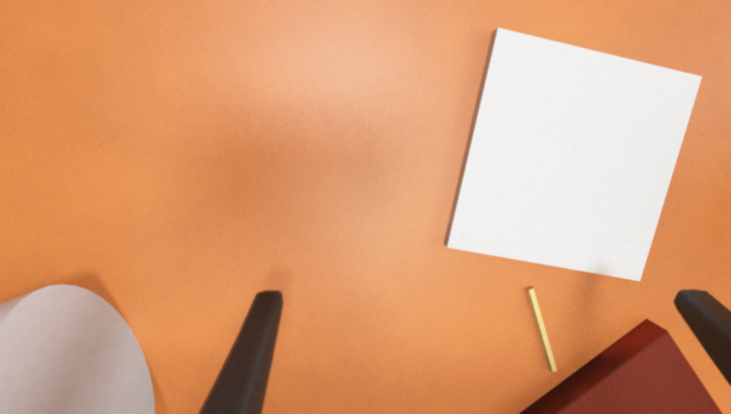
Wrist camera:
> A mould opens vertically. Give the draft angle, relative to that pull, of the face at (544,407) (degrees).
0
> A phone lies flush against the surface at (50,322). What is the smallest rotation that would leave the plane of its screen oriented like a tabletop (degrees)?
90
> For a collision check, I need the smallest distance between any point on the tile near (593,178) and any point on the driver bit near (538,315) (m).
0.01
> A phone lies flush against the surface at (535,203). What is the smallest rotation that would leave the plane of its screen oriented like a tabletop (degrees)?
0
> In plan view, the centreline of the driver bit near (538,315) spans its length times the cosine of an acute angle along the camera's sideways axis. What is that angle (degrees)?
71
